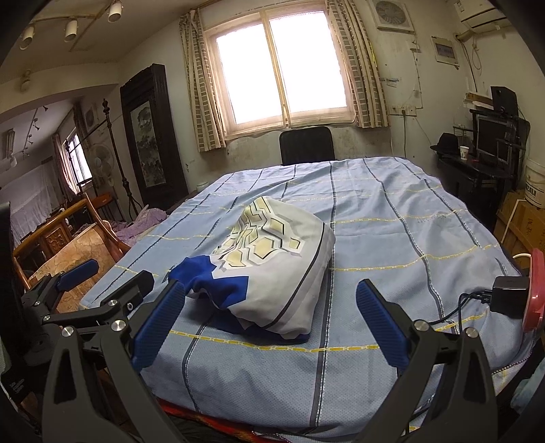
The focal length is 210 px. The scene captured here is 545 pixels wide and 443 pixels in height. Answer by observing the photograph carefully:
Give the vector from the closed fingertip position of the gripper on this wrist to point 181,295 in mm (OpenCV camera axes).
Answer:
(-50, 3, -25)

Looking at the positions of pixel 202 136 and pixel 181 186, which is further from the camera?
pixel 181 186

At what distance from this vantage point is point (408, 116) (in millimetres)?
1258

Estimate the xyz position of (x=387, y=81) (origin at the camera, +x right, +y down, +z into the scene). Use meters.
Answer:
(0.929, -1.127, 1.178)

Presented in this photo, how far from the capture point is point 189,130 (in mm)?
1776

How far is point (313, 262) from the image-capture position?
0.846ft

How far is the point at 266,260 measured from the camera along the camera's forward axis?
272mm

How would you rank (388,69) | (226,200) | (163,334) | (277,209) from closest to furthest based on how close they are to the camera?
(163,334)
(277,209)
(226,200)
(388,69)

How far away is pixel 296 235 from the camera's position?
30.6 centimetres

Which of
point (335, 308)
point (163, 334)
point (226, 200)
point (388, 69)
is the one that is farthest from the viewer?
point (388, 69)

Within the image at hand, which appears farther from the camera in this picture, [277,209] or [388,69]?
[388,69]

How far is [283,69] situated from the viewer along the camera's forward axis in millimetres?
1388

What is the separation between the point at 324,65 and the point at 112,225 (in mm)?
2763

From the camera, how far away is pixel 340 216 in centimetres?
47.6

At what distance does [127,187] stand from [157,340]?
2.615 m

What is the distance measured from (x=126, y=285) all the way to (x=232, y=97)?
6.376ft

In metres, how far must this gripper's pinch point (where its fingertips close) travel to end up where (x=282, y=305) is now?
0.096

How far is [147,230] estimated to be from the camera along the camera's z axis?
156.7 centimetres

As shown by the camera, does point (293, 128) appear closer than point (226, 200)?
No

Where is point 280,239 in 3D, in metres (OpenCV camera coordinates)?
(0.016, 0.022, 0.313)

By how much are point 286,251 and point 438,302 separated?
0.766 ft

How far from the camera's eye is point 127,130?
172.8 cm

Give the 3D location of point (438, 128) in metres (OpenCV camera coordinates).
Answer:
(1.410, -0.799, 1.189)

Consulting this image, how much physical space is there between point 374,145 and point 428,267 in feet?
4.944

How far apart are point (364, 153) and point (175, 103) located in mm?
1794

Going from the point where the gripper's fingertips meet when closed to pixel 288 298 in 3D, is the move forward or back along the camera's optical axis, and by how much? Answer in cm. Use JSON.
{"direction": "forward", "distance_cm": 8.6}

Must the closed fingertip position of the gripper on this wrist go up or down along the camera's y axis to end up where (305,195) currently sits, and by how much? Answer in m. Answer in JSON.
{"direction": "up", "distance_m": 0.125}
